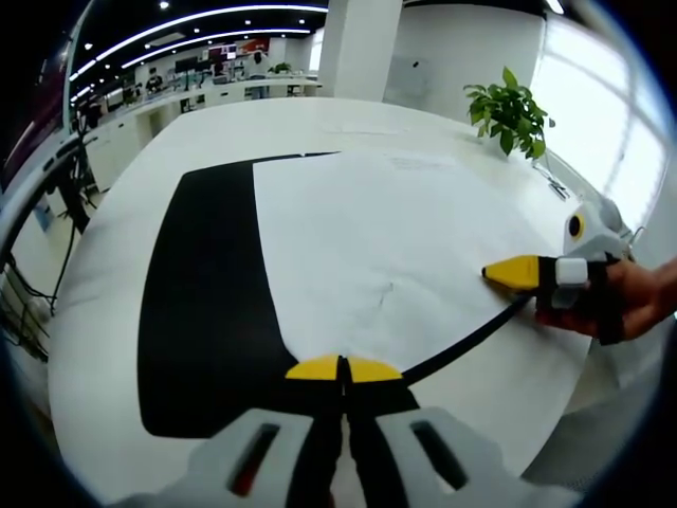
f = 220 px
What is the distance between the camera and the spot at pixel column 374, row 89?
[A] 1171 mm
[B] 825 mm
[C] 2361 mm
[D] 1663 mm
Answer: [C]
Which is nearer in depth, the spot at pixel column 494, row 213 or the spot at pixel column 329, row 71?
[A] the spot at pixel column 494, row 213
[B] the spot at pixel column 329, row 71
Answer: [A]
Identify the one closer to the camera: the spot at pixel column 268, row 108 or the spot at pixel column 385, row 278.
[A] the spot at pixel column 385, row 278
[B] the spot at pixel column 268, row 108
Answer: [A]
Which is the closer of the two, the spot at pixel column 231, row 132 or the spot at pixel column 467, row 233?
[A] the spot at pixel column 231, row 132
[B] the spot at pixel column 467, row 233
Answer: [B]
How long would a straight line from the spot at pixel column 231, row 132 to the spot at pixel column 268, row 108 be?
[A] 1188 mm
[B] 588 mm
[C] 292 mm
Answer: [C]
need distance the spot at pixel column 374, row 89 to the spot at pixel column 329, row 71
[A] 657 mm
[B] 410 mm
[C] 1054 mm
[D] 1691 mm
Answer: [A]
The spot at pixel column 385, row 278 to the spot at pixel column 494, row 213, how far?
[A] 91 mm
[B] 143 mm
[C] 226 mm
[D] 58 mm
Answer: [C]
